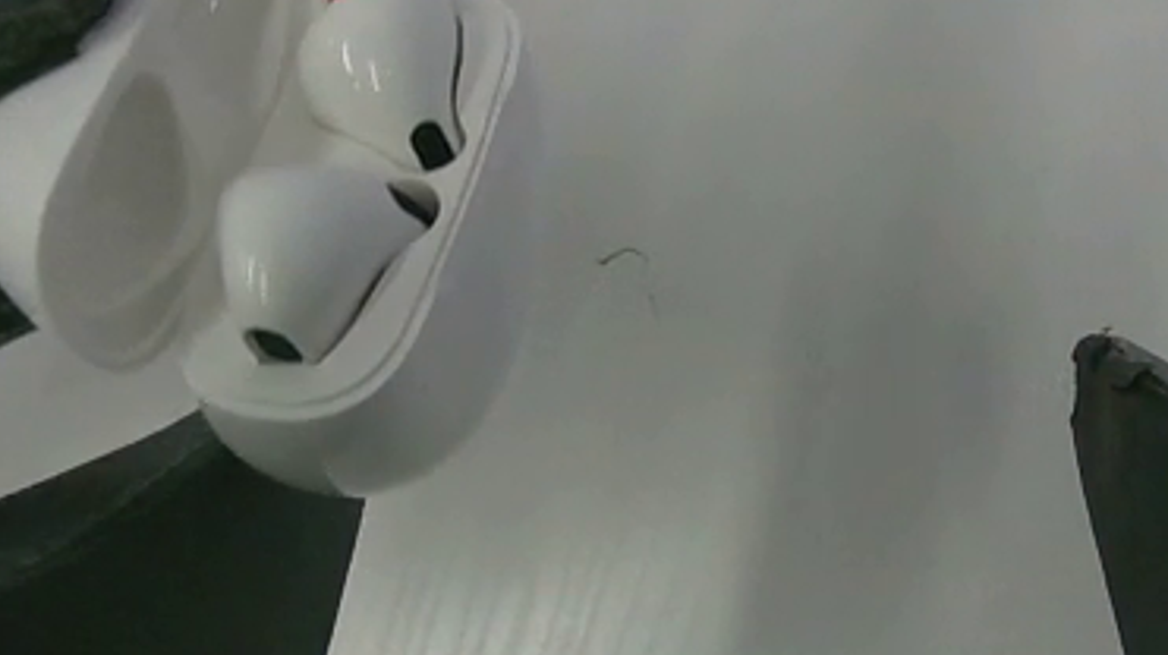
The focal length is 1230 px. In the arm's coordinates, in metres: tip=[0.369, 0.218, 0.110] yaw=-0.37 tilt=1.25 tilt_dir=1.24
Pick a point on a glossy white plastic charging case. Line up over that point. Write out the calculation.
Glossy white plastic charging case: pixel (461, 329)
Where the gripper would land: (792, 480)
Offset right in the image ≈ -0.013 m
Offset up in the image ≈ -0.010 m (measured parallel to the ground, though from here the point appears above the landing spot)
Image right, in the arm's axes = (cos(yaw), sin(yaw)) = (cos(-0.37), sin(-0.37)) = (0.932, -0.362)
Image up, in the arm's axes = (-sin(yaw), cos(yaw)) = (0.362, 0.932)
Move = offset right * image right + offset up * image up = -0.013 * (0.932, -0.362) + (-0.010) * (0.362, 0.932) = (-0.016, -0.005) m
Target = tip + move = (0.369, 0.218) + (-0.016, -0.005) = (0.353, 0.213) m
Length of the move = sqrt((-0.016)^2 + (-0.005)^2) = 0.017 m
Already lined up (within 0.02 m)? 0.017 < 0.02, so yes
